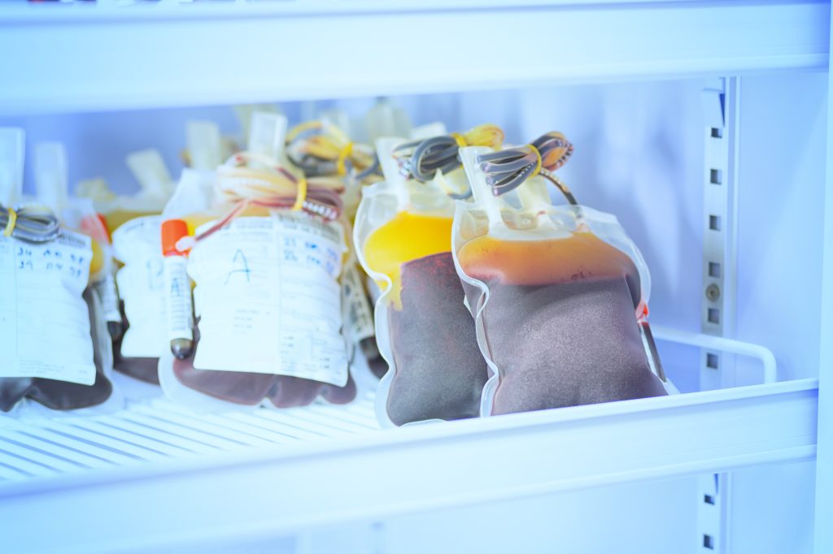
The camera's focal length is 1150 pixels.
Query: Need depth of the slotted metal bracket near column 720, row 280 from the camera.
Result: Roughly 35.8 inches.
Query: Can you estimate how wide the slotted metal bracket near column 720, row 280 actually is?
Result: 1.0 inches or so.
